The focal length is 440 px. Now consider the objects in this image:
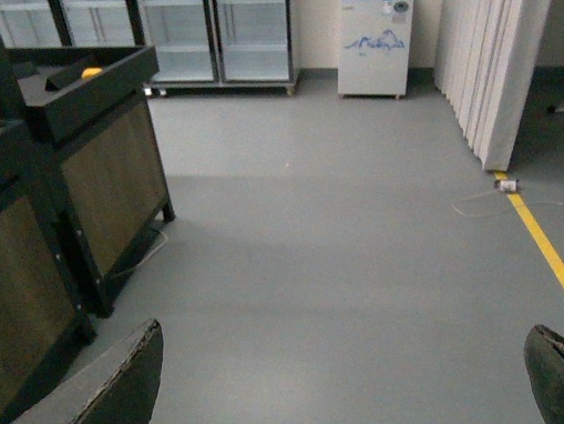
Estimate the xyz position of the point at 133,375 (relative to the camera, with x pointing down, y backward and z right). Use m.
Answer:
(0.031, -0.084, -0.028)

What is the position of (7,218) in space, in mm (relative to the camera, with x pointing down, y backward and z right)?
(15, -1056, -637)

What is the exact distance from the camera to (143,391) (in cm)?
8.8

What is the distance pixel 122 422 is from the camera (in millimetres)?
81

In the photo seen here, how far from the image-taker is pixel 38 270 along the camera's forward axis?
1140 mm

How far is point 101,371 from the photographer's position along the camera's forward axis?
7.9 cm

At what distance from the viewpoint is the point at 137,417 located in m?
0.086

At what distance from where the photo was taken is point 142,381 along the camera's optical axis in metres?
0.088

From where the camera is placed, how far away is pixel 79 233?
4.155ft

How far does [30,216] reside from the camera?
112.2 cm

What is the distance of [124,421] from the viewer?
0.082m

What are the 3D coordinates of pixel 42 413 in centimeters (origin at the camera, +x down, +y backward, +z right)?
(3.2, -7.0, -3.8)
